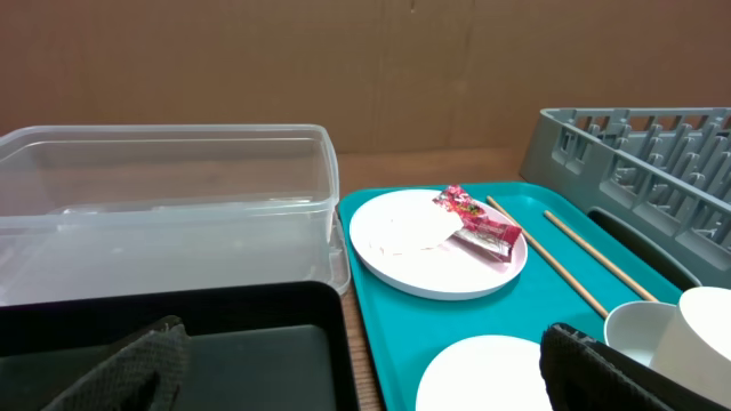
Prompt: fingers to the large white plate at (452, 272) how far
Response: ~0.288 m.

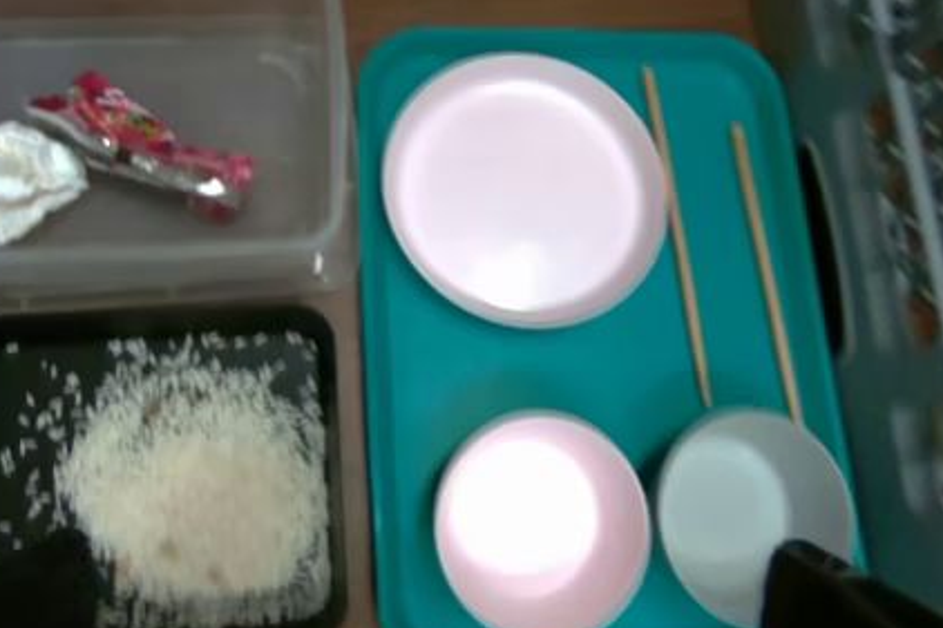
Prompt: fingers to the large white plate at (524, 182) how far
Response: ~0.410 m.

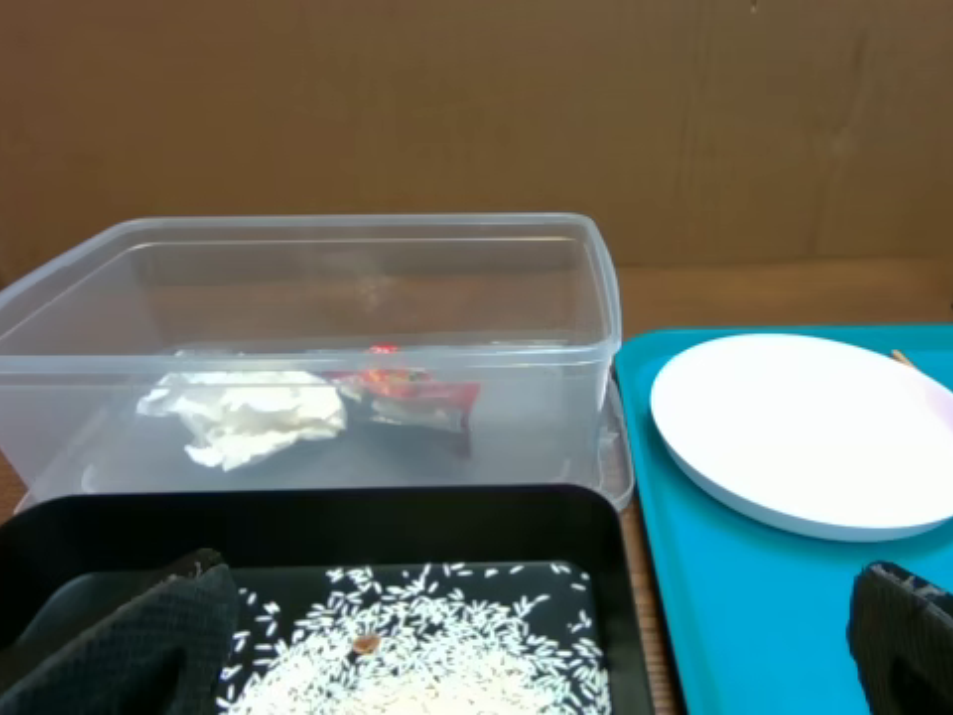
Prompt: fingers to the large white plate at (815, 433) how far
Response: ~0.331 m.

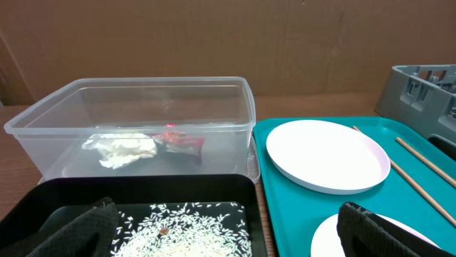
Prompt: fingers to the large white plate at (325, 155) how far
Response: ~0.331 m.

